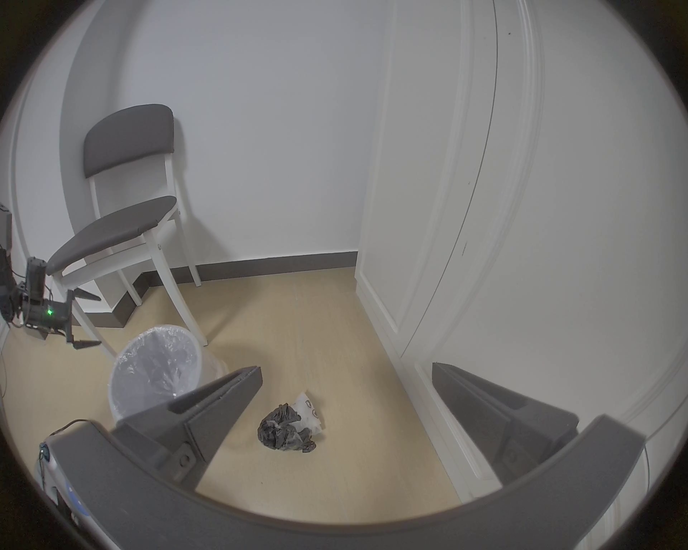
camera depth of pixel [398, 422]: 41 centimeters.
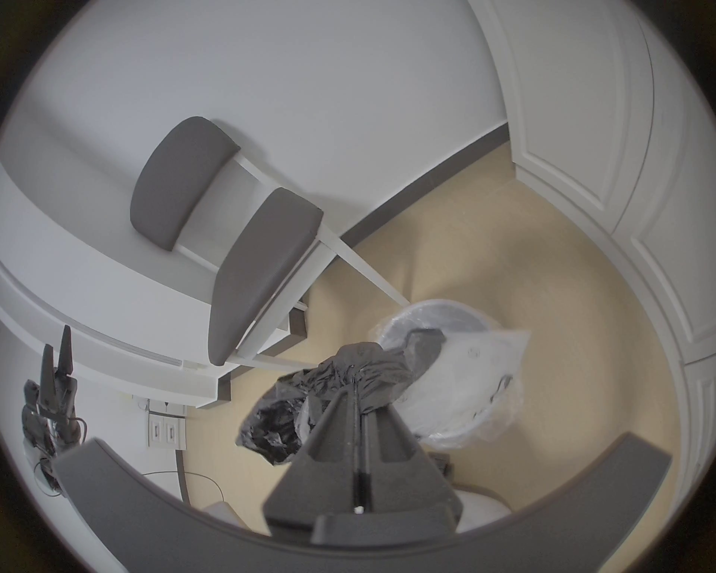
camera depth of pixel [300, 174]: 57 centimeters.
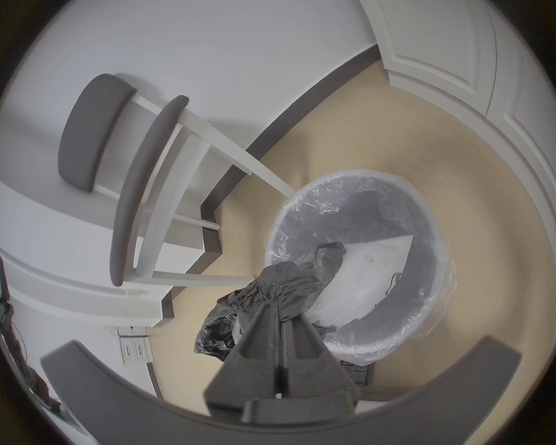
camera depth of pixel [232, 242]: 67 centimeters.
